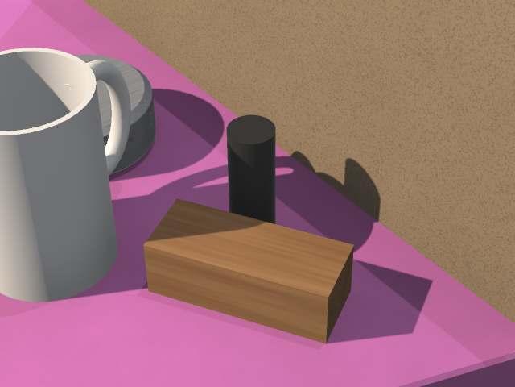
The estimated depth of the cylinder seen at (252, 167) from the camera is 50.6 centimeters.
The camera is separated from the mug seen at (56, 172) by 45.8 centimeters.
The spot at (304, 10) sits 52.2 centimeters from the camera.
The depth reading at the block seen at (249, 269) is 47.5 centimeters.
